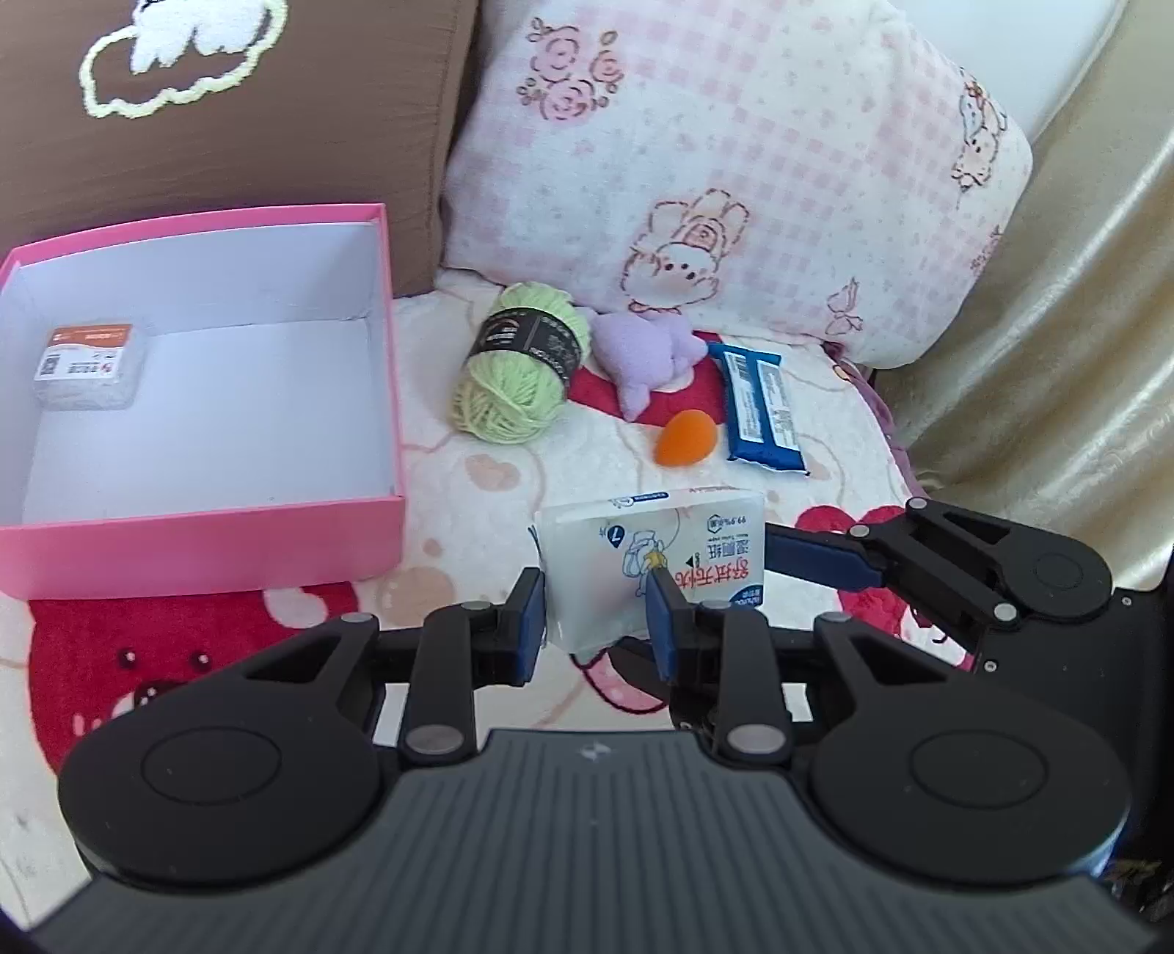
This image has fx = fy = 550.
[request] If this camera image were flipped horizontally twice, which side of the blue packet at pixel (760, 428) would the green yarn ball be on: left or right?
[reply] Left.
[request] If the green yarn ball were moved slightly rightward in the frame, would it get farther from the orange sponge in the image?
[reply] No.
